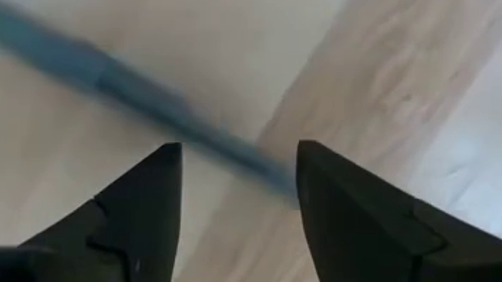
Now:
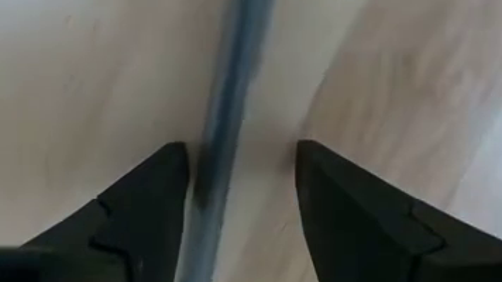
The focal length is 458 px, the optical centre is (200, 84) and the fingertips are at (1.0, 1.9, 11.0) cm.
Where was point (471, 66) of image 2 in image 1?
[418, 91]
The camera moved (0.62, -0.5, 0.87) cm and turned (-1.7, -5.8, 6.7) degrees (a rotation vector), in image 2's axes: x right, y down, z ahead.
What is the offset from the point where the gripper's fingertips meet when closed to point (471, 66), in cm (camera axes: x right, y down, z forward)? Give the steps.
In image 1: (418, 91)
Lens distortion: small
Without the rotation = (418, 91) rotated by (1.7, 5.8, -6.7) degrees = (477, 48)
Parallax in y = 48 - 66 = -18 px
Pixels from centre = 48 - 84 = -36 px
Depth = (focal length · move down - pixels from centre · move ahead) / parallax = (458 · (-0.5) - (-36) · 0.87) / (-18) = (-229 - (-31.32)) / (-18) = -197.68 / (-18) = 11.0 cm
Right of the camera = (x - centre x) · depth / focal length = (471 - 200) · 11.0 / 458 = 6.5 cm
Down from the camera = (y - centre y) · depth / focal length = (66 - 84) · 11.0 / 458 = -0.4 cm
Offset = (right, down, depth) - fingertips = (6.5, -0.4, 11.0) - (1.0, 1.9, 11.0) = (5.5, -2.3, 0.0) cm
Would closing now pinch that exact spot? no
